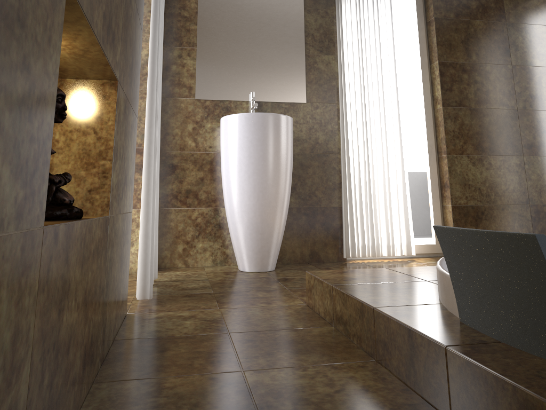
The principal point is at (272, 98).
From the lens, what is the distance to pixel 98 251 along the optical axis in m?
1.04

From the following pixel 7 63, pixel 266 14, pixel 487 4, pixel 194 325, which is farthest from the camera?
pixel 487 4

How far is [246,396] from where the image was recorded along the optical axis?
942 mm

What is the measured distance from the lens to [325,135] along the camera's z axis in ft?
10.5

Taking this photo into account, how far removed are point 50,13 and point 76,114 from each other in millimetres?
657

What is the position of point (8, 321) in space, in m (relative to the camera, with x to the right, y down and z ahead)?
(-0.28, 0.24, 0.50)

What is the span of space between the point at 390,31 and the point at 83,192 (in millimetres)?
2756

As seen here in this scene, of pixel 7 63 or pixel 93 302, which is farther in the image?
pixel 93 302

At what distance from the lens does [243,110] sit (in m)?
3.14

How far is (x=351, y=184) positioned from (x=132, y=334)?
6.47 feet

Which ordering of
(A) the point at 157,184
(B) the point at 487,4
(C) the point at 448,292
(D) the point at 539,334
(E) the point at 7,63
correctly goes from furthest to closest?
(B) the point at 487,4, (A) the point at 157,184, (C) the point at 448,292, (D) the point at 539,334, (E) the point at 7,63

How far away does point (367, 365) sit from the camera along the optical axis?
3.66 feet

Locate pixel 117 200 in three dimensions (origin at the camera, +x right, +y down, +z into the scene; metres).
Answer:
(-0.44, 0.29, 1.32)

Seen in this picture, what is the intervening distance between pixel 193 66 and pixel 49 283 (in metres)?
2.54

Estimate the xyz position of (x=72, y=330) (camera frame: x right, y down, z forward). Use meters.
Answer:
(-0.35, 0.40, 0.80)

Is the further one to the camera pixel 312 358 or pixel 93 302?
pixel 312 358

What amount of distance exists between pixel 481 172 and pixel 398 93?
2.76 feet

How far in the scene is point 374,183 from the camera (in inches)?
124

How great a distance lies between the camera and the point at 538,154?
3.51 metres

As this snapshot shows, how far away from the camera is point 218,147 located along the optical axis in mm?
3052

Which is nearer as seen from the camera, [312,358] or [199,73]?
[312,358]

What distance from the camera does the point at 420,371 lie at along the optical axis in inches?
37.0

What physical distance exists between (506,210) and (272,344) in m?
2.68
